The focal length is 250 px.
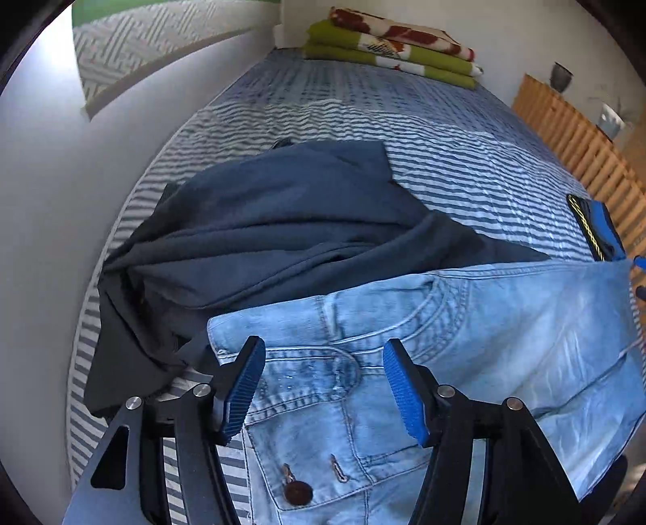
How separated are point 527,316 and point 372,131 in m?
0.464

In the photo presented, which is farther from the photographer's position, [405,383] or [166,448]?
[166,448]

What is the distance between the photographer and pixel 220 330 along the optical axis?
0.153 m

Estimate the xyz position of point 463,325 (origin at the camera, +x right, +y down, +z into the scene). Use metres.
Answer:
(0.110, 0.040, 0.169)

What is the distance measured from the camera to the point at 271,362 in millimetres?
160

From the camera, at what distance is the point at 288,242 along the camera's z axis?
17.4cm

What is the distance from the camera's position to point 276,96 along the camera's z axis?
1.922 feet

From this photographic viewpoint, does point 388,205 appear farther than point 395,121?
No

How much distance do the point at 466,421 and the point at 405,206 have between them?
0.542 ft

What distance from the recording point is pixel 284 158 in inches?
7.37

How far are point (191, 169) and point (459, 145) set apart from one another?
0.594m

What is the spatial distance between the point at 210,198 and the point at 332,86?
72.9 cm

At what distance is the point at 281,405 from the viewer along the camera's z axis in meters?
0.163

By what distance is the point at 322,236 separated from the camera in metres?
0.174

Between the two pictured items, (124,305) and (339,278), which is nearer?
(339,278)

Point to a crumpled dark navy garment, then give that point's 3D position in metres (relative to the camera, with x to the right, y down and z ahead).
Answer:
[263, 226], at (-0.044, -0.035, 0.180)

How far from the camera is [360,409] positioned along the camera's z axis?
0.168 m

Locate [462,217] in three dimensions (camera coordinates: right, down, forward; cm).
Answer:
(23.0, -9.4, 35.5)
